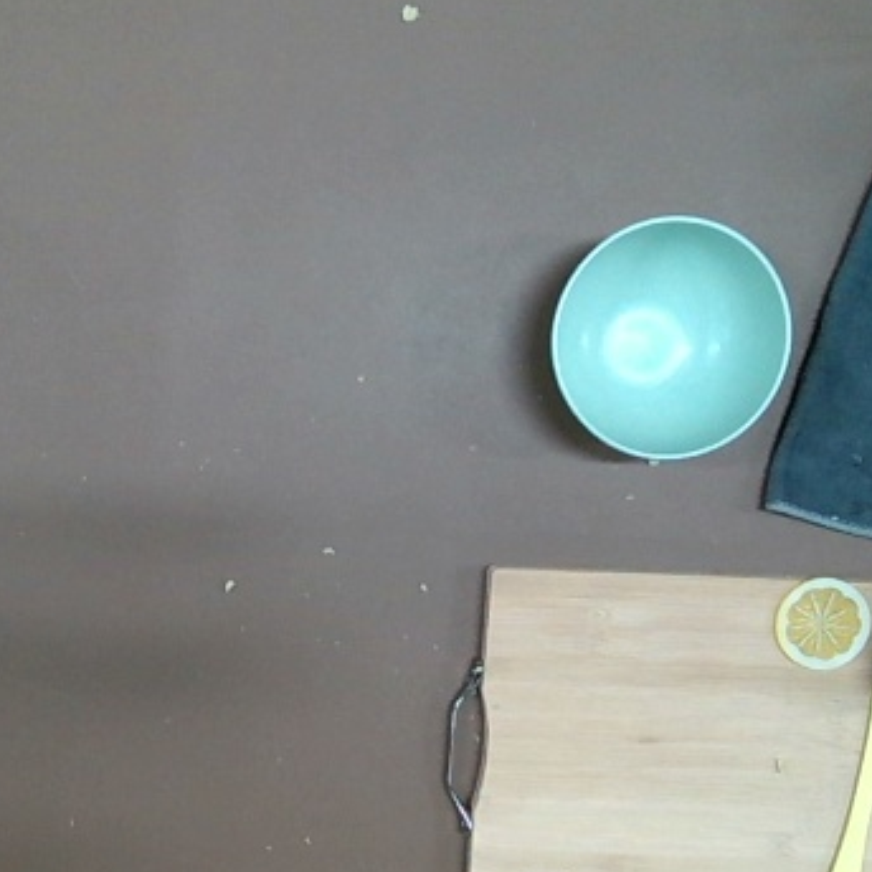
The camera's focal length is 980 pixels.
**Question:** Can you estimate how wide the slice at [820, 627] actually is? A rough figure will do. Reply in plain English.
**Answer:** In reality, the slice at [820, 627] is 6 cm wide.

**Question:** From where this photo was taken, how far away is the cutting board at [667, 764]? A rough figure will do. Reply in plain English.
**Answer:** The camera is separated from the cutting board at [667, 764] by 62 cm.

